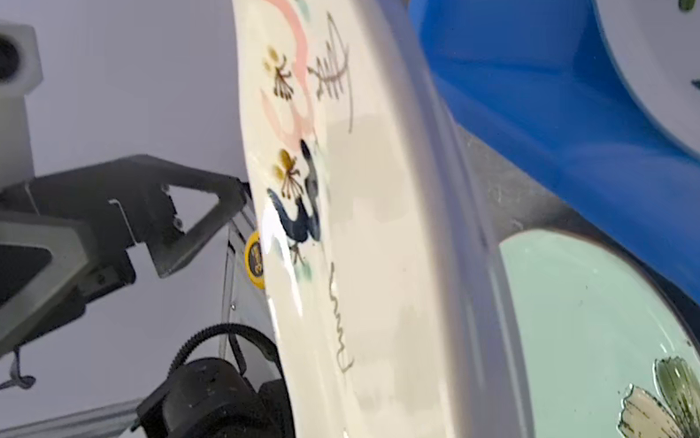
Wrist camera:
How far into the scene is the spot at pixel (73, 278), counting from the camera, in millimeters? Maybe 275 mm.
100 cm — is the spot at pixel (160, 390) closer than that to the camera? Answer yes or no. yes
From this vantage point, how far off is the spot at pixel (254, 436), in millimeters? Approximately 492 mm.
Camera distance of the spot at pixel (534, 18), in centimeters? It's roughly 26.7 cm from the lens.
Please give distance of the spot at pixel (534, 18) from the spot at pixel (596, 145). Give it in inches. About 3.6 in.
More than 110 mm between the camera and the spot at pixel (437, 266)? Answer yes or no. no
